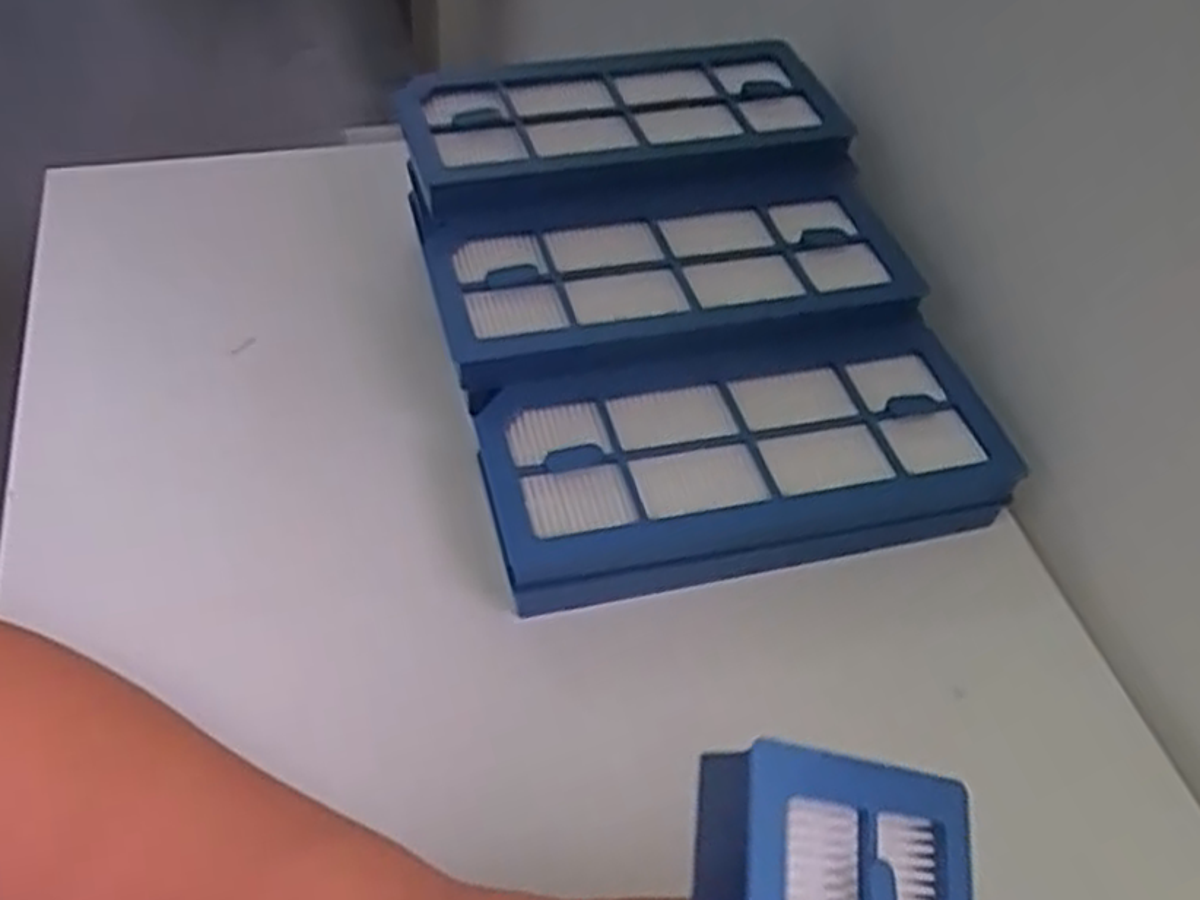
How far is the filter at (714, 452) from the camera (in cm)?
41.5
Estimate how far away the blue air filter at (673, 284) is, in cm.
44.4
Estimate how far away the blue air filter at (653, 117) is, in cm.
48.2
